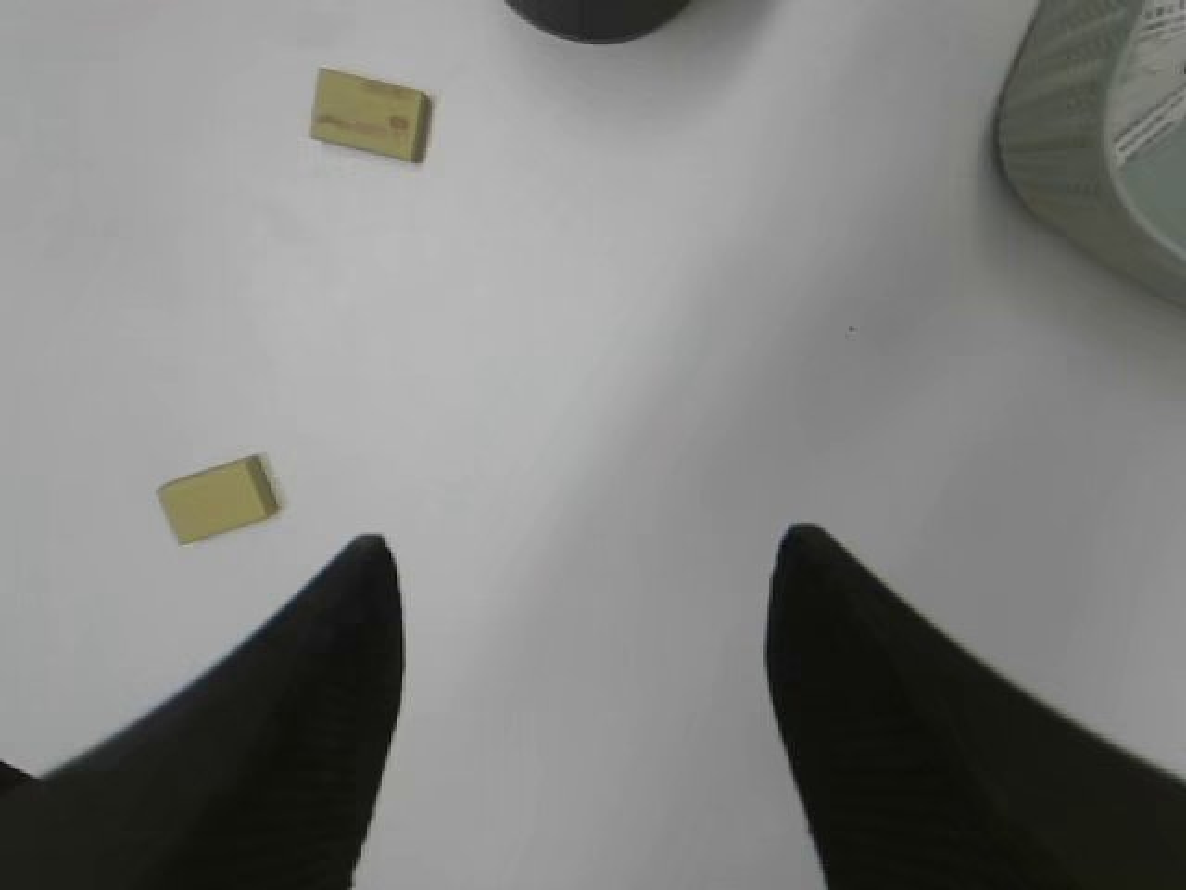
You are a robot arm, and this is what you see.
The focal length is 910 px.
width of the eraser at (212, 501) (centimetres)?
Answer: Approx. 2.2 cm
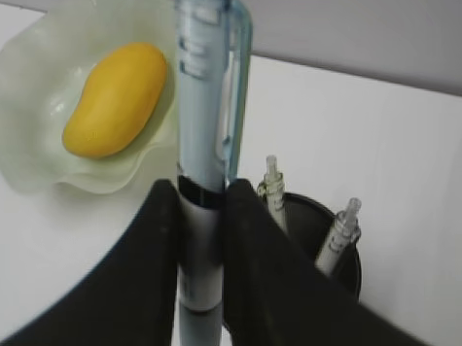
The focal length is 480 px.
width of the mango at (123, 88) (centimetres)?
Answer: Approx. 6.2 cm
